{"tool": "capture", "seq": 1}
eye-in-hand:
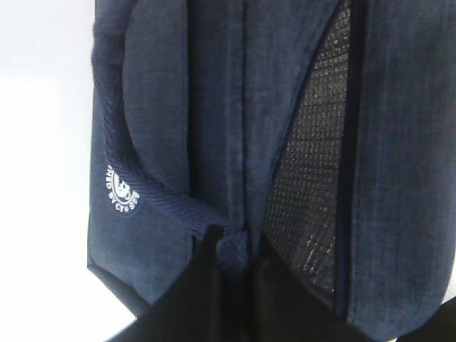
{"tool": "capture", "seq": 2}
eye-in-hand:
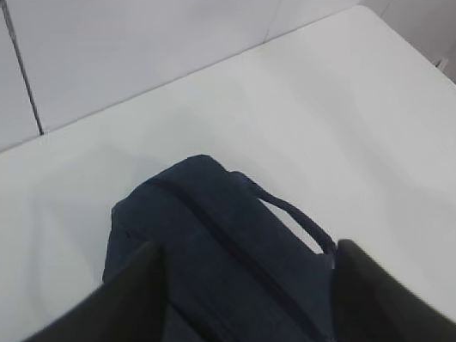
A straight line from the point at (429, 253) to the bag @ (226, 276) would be 38 cm long.
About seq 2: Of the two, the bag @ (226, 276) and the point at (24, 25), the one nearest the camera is the bag @ (226, 276).
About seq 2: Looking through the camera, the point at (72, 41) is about 49 cm away.
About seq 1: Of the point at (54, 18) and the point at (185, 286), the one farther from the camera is the point at (54, 18).
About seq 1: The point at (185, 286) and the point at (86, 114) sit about 25 cm from each other.
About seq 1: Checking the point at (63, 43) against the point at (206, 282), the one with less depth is the point at (206, 282).
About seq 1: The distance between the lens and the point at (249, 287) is 9 cm.
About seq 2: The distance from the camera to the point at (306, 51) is 80 cm.
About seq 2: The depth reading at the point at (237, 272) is 35 cm.
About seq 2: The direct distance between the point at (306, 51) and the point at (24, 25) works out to 52 cm.
